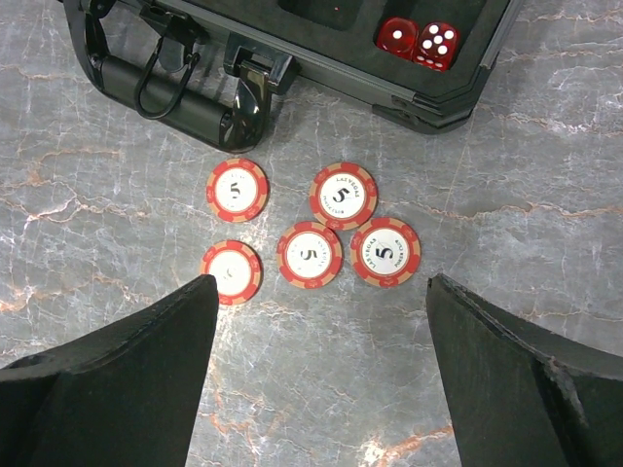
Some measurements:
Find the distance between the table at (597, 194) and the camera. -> Looks like 0.220 meters.
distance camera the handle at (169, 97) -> About 0.250 meters.
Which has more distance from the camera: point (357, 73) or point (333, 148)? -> My answer is point (333, 148).
